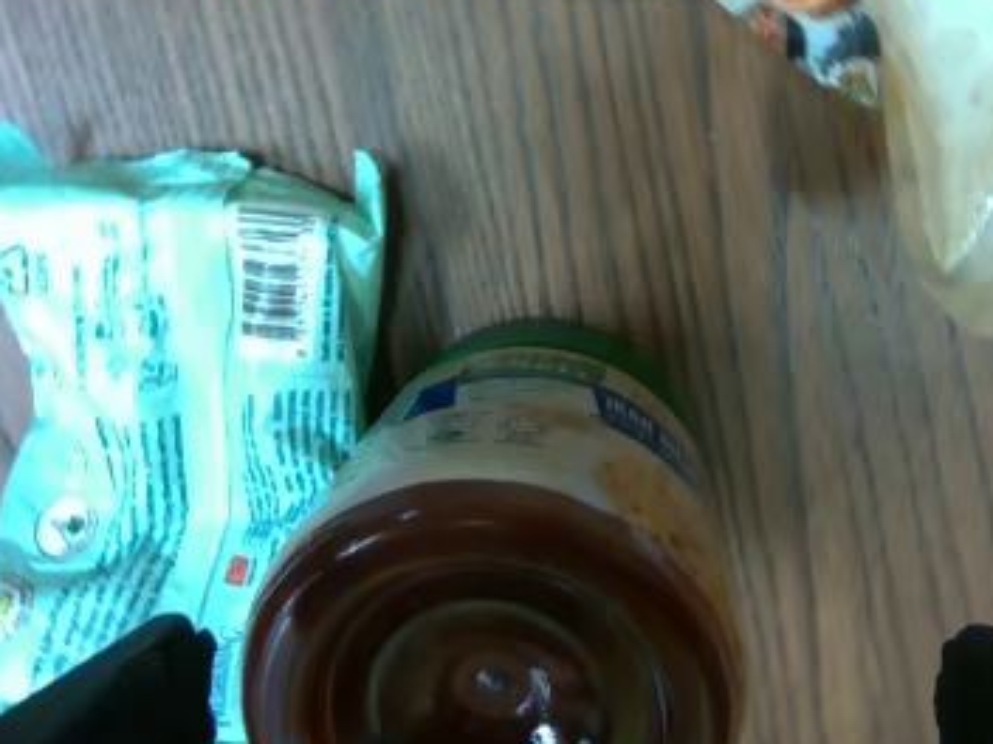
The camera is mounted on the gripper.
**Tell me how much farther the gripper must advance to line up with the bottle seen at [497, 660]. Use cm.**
About 1.6 cm, forward only.

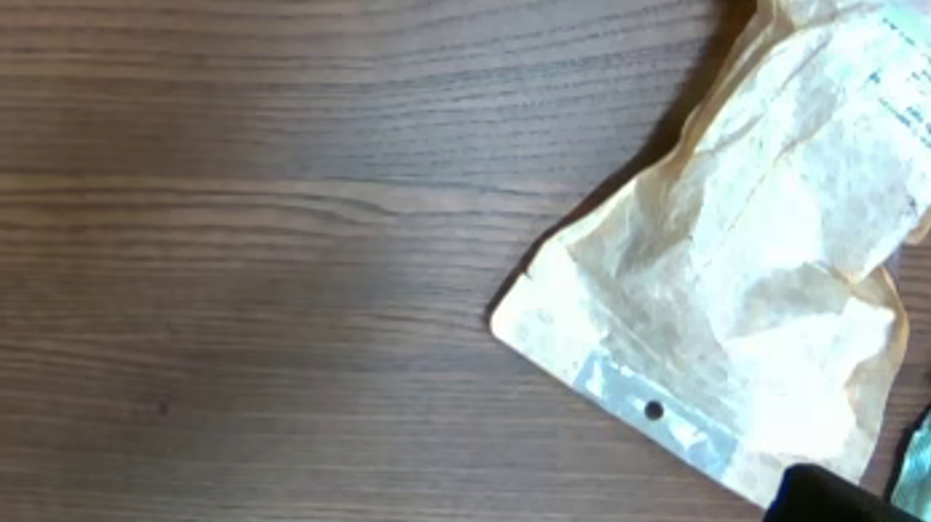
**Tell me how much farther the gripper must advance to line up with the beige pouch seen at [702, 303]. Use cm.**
About 20.9 cm, forward only.

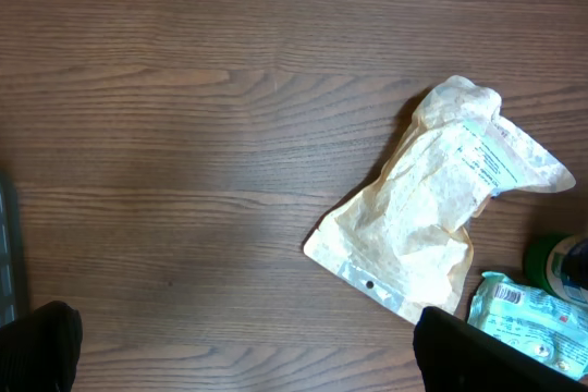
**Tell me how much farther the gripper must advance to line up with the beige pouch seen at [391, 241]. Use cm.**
About 20.9 cm, forward only.

